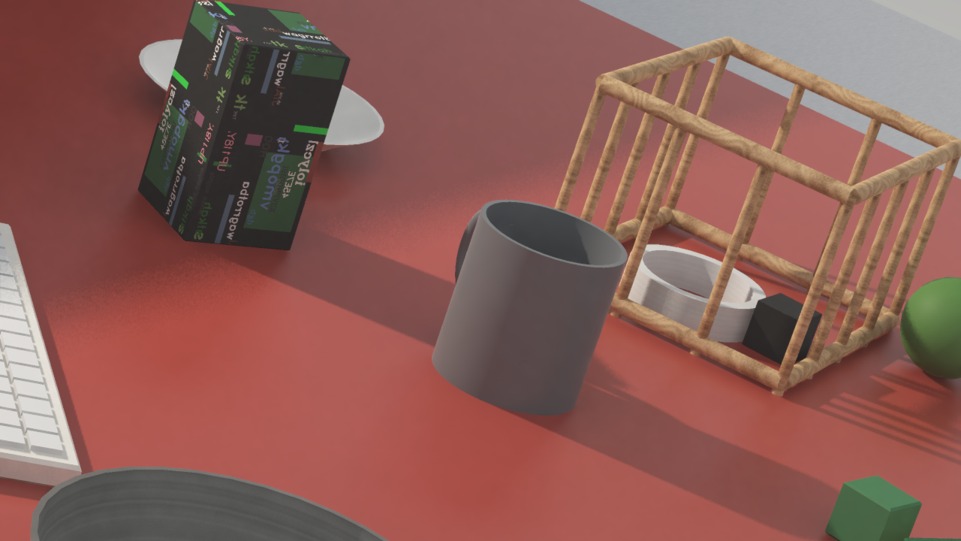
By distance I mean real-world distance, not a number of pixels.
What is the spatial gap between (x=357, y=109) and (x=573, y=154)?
0.735ft

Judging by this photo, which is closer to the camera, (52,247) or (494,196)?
(52,247)

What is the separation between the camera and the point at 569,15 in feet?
8.952

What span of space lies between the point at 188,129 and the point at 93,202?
2.86 inches

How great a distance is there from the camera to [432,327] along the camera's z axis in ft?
6.490

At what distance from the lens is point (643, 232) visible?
2075 mm

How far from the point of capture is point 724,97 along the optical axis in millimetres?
2647

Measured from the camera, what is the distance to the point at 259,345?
1.868 m

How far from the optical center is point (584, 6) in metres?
2.770

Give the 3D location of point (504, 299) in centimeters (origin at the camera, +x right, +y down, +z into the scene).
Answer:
(1.3, 1.6, 187.7)

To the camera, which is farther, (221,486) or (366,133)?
(366,133)

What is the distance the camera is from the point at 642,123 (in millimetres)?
2176

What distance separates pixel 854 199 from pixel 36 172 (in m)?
0.495

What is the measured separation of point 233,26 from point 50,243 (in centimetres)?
17.2

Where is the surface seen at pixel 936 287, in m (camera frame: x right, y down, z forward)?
(0.296, 0.011, 2.159)

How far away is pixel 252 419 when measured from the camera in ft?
5.806

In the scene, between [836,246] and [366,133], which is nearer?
[836,246]

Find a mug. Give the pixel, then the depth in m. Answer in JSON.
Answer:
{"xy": [527, 306], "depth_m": 1.874}

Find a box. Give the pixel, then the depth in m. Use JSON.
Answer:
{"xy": [242, 125], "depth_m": 1.963}
